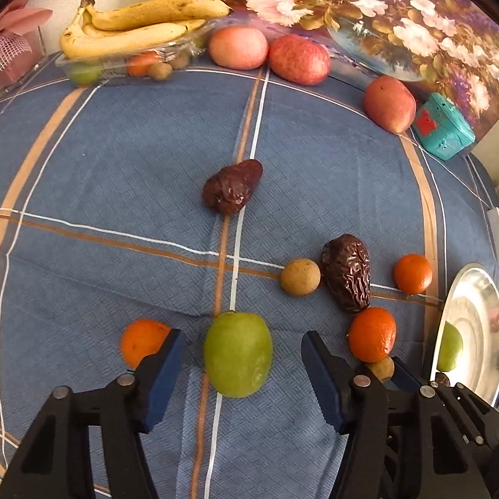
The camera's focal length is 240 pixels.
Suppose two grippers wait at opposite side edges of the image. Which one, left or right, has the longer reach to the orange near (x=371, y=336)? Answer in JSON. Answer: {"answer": "left"}
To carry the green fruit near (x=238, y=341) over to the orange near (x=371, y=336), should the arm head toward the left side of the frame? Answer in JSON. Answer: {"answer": "no"}
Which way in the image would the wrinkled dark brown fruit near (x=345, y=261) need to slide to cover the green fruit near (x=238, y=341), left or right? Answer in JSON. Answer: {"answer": "left"}
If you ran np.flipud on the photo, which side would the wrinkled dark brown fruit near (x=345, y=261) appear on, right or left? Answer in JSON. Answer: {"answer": "right"}
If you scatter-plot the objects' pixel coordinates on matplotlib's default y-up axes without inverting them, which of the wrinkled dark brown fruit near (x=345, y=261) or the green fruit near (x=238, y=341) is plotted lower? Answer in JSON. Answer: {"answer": "the wrinkled dark brown fruit"}
